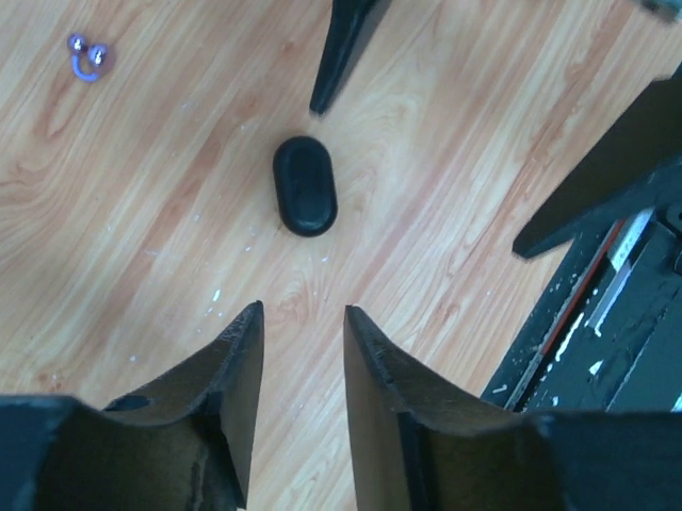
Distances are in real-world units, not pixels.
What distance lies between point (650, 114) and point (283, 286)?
8.98 inches

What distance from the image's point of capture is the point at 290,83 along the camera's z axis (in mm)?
316

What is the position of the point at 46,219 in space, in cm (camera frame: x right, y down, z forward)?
(-19.1, -2.3, 28.3)

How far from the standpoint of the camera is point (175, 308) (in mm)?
305

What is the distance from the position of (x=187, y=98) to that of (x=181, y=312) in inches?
5.66

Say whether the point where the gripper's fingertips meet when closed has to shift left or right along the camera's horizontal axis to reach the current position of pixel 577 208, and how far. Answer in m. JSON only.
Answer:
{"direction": "right", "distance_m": 0.090}

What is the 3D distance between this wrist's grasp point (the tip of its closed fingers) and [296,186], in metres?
0.163

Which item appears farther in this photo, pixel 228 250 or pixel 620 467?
pixel 228 250

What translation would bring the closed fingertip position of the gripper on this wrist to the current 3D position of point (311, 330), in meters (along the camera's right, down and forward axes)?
(-0.009, 0.035, 0.179)

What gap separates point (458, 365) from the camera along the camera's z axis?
1.167 ft

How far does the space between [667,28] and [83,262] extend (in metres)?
0.474

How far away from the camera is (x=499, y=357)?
1.189 ft

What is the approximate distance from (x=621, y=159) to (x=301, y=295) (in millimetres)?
217

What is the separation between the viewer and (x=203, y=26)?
30.0 cm

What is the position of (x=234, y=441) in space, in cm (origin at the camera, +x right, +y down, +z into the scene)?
(-1.8, 3.2, 7.7)

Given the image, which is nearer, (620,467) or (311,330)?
(620,467)

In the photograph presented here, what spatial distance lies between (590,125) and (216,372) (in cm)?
37.8

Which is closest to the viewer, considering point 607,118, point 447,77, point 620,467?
point 620,467

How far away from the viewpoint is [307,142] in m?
0.301

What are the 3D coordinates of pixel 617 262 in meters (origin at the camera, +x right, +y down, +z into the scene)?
(0.221, 0.006, 0.385)

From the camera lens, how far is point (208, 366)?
0.090 meters

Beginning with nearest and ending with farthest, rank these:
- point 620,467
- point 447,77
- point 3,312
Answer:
point 620,467
point 3,312
point 447,77

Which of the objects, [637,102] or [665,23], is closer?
[637,102]

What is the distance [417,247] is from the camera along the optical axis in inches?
13.50

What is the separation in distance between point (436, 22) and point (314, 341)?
0.245 m

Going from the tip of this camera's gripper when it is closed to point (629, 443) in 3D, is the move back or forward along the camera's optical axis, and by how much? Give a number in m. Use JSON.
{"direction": "back", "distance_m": 0.114}

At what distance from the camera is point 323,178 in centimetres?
30.2
